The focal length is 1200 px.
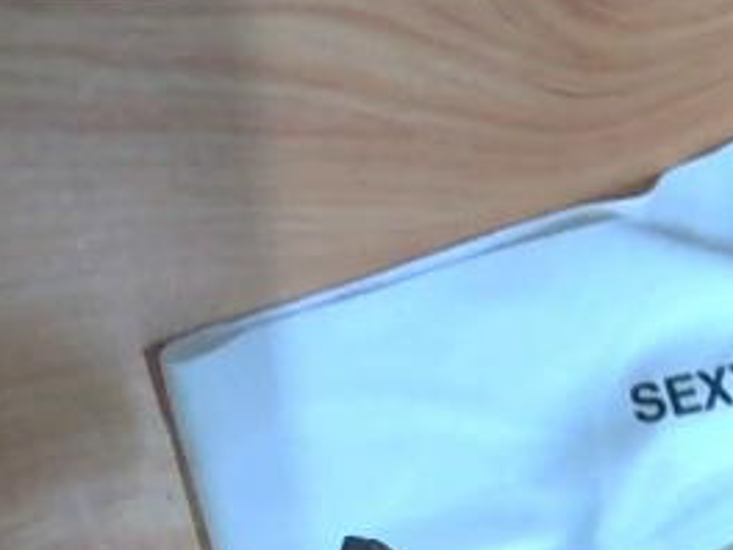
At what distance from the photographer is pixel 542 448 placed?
21.5cm

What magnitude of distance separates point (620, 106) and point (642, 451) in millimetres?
61

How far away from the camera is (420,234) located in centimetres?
19.5

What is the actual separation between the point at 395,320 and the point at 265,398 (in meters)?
0.03

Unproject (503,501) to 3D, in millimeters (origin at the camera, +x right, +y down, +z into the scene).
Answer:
(23, 40, 213)

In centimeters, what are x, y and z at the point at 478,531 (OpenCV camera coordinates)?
(1.9, 4.5, 21.1)

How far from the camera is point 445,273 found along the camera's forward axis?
0.20 meters

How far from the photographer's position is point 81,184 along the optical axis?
0.16 metres

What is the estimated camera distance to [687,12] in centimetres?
21.6

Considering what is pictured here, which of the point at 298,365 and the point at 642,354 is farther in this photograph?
the point at 642,354

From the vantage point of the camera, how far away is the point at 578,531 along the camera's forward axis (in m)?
0.22

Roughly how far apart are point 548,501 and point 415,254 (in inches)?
2.13

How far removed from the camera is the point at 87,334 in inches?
6.56

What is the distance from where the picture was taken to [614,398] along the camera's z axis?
22.1 cm

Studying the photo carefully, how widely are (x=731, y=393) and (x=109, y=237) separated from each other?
0.407 ft

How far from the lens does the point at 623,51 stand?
0.21 metres

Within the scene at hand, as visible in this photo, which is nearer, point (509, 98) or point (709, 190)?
point (509, 98)

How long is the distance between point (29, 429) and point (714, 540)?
0.461ft

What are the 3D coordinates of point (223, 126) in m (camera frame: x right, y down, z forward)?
(-0.021, -0.021, 0.173)

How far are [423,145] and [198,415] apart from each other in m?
0.05
